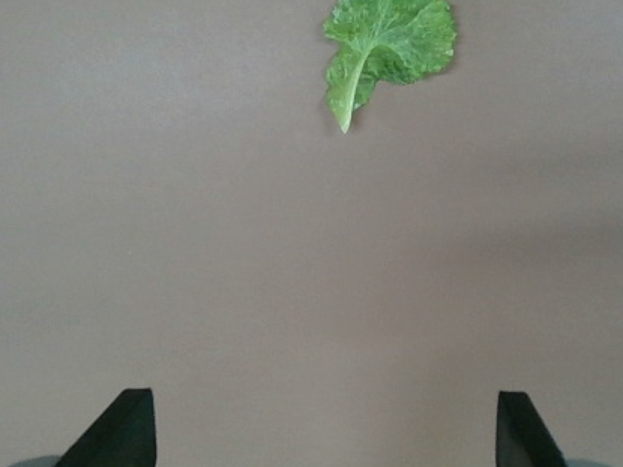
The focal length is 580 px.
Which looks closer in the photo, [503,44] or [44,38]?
[503,44]

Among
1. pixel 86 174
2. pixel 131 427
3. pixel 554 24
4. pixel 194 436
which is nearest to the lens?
pixel 131 427

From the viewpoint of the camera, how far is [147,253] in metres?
0.665

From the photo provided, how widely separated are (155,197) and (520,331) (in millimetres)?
428

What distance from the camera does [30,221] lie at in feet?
2.207

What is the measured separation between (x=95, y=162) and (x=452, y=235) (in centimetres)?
39.5

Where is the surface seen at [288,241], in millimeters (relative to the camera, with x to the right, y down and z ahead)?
(-23, 8, 642)

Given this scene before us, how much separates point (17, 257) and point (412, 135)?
46.2cm

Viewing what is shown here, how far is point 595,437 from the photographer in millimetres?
650

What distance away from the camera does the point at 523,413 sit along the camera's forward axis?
133 mm

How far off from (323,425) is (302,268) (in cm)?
19.0

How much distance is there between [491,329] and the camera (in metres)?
0.637

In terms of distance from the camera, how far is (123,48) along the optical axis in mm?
618

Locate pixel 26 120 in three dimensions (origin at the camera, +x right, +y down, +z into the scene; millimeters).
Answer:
(-306, -122, 648)

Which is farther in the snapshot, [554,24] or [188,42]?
[188,42]

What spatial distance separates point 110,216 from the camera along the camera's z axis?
0.661 m

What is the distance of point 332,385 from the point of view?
2.210ft

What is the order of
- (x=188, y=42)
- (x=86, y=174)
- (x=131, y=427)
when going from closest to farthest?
(x=131, y=427)
(x=188, y=42)
(x=86, y=174)

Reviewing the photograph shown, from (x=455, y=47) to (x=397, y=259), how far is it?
0.759ft

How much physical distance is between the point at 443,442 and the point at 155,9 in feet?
1.877

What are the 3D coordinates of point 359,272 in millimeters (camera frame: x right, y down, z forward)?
(54, 42, 641)

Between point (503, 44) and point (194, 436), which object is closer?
point (503, 44)

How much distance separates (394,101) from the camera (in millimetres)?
596
